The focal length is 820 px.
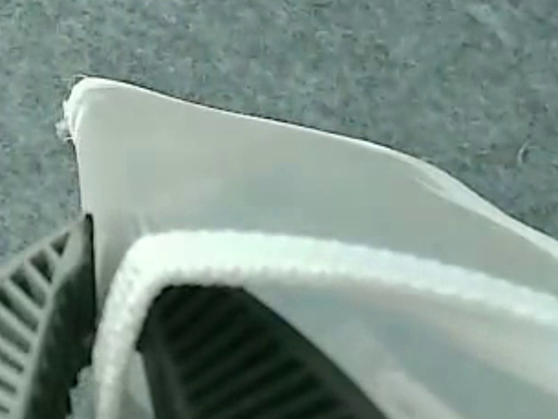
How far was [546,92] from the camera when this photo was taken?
14.27 inches

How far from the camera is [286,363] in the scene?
10.1cm

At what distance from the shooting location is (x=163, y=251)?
4.48 inches

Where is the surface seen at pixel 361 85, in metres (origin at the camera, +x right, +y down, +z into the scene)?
(0.033, -0.050, 0.335)

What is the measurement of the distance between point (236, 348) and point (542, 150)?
275 mm

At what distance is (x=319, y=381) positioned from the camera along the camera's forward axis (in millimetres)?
98

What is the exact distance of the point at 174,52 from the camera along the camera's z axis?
0.315m

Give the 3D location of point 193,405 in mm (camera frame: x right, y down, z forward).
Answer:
(-10, 23, 99)

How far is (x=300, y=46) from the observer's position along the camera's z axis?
1.092 feet

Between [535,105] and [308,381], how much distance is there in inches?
11.32

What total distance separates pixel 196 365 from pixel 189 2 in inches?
9.60

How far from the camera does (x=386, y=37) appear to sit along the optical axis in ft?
1.139

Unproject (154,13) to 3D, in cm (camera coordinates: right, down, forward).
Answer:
(-4.9, -7.7, 31.8)

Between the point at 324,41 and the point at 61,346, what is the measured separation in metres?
0.249

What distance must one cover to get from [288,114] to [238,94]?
0.82 inches

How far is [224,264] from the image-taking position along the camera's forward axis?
113mm

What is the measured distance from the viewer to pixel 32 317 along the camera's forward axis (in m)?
0.109

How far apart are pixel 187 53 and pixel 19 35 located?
65mm
